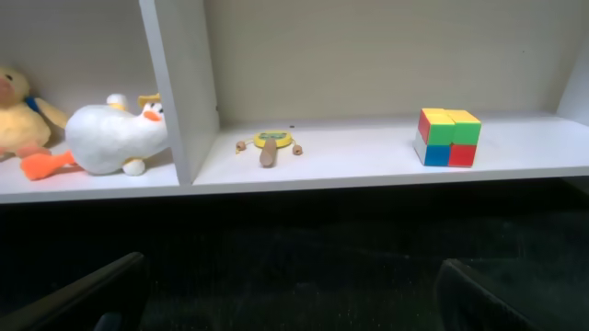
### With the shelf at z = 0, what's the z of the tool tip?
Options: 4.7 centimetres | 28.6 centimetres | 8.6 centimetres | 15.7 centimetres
8.6 centimetres

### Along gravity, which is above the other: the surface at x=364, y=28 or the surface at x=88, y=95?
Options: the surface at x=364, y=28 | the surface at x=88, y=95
the surface at x=364, y=28

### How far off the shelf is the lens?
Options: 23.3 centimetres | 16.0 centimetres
16.0 centimetres

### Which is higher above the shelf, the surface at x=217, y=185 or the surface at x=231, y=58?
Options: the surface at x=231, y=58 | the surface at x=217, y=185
the surface at x=231, y=58

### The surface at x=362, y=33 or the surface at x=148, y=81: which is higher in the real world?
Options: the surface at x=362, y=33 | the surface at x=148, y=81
the surface at x=362, y=33

